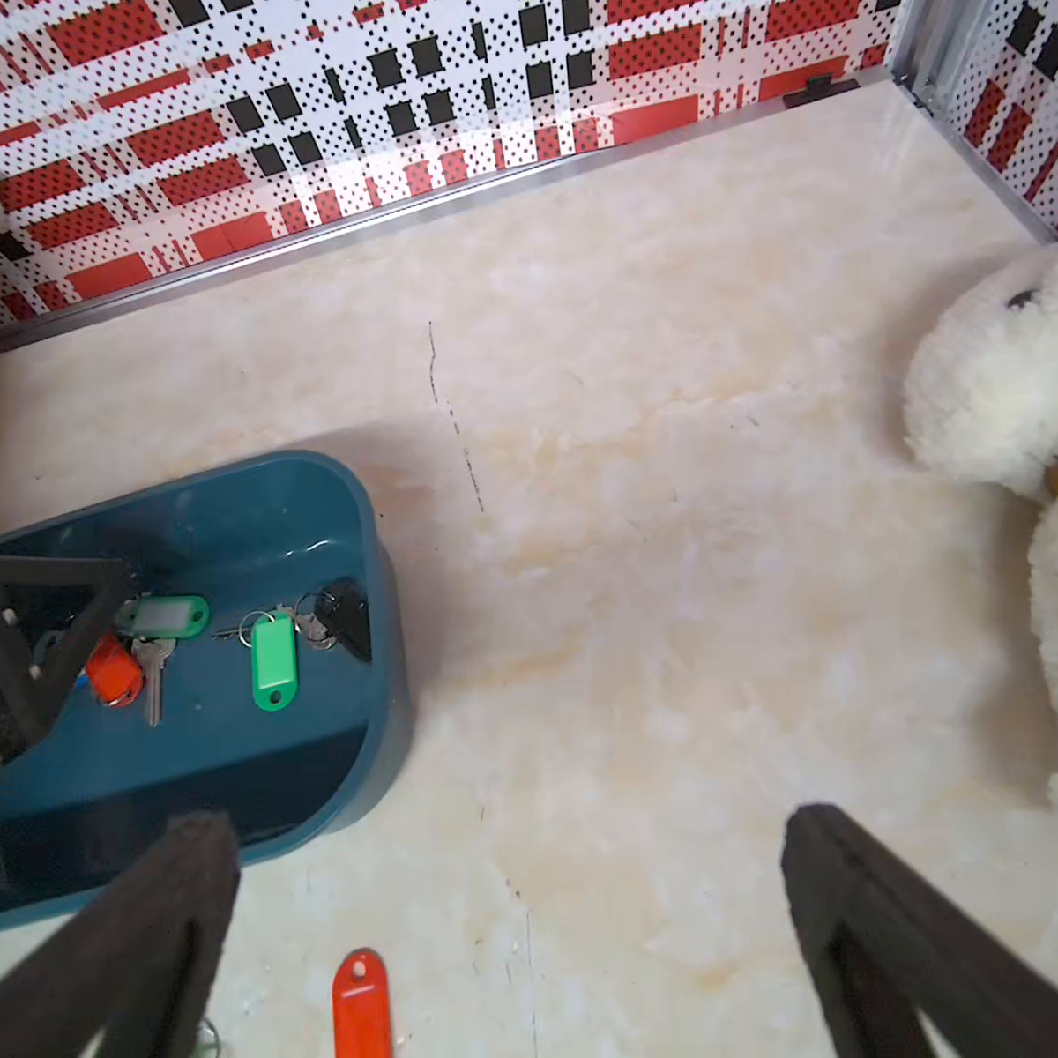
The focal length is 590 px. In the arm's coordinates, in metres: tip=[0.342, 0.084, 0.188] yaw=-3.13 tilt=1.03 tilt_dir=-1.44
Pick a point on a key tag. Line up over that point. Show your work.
Key tag: at (271, 633)
Spot straight below the gripper: (588, 891)
Offset right in the image: about -0.158 m
Offset up in the image: about 0.107 m
Image right, in the arm's axes = (cos(yaw), sin(yaw)) = (cos(-3.13), sin(-3.13)) = (-1.000, -0.012)
Image up, in the arm's axes = (-sin(yaw), cos(yaw)) = (0.012, -1.000)
Move = offset right * image right + offset up * image up = -0.158 * (-1.000, -0.012) + 0.107 * (0.012, -1.000) = (0.159, -0.105) m
Target = tip + move = (0.342, 0.084) + (0.159, -0.105) = (0.501, -0.021) m
Length of the move = sqrt(0.159^2 + (-0.105)^2) = 0.191 m
Already lined up (within 0.02 m)? 0.191 >= 0.02, so no
